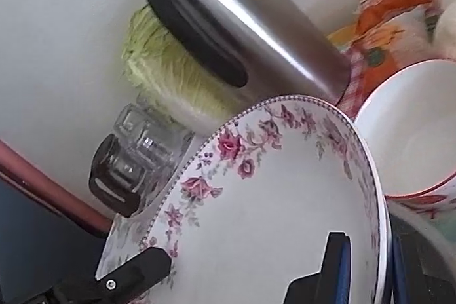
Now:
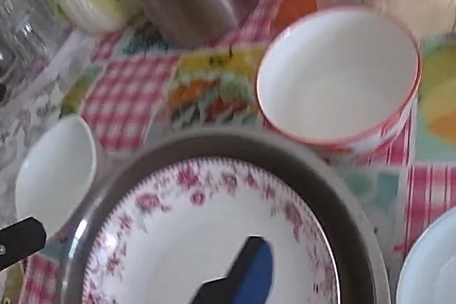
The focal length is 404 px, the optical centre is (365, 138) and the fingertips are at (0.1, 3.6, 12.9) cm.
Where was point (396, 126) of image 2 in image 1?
out of view
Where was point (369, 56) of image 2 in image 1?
[448, 102]
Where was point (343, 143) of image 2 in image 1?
[431, 192]
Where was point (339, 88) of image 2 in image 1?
[427, 140]
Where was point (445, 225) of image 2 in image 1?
out of view
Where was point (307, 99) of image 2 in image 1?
[402, 158]
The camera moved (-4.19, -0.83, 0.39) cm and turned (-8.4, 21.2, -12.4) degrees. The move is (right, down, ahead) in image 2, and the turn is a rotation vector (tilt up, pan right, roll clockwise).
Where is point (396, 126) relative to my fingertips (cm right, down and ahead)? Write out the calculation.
In image 1: out of view, so can't triangulate
Depth ≈ 25.6 cm
Right of the camera = (x - centre x) · depth / focal length = (396 - 365) · 25.6 / 404 = 2.0 cm
Down from the camera = (y - centre y) · depth / focal length = (126 - 138) · 25.6 / 404 = -0.8 cm
From the fingertips = (right, down, depth) - fingertips = (2.0, -0.8, 25.6) - (0.1, 3.6, 12.9) = (1.9, -4.4, 12.7) cm
Would the fingertips close on that exact spot? no
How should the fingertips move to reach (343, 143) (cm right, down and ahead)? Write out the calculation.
In image 1: (431, 192)
Lens distortion: small
Corrected for the turn = (431, 192) rotated by (8.4, -21.2, 12.4) degrees = (274, 129)
Shift in x = 274 - 343 = -69 px
Pixels from centre = 274 - 365 = -91 px
Depth = (focal length · move right - pixels from centre · move ahead) / shift = (404 · (-4.19) - (-91) · 0.39) / (-69) = (-1692.76 - (-35.49)) / (-69) = -1657.27 / (-69) = 24.0 cm
Right of the camera = (x - centre x) · depth / focal length = (343 - 365) · 24.0 / 404 = -1.3 cm
Down from the camera = (y - centre y) · depth / focal length = (143 - 138) · 24.0 / 404 = 0.3 cm
From the fingertips = (right, down, depth) - fingertips = (-1.3, 0.3, 24.0) - (0.1, 3.6, 12.9) = (-1.4, -3.3, 11.1) cm
Would the fingertips close on that exact spot? no
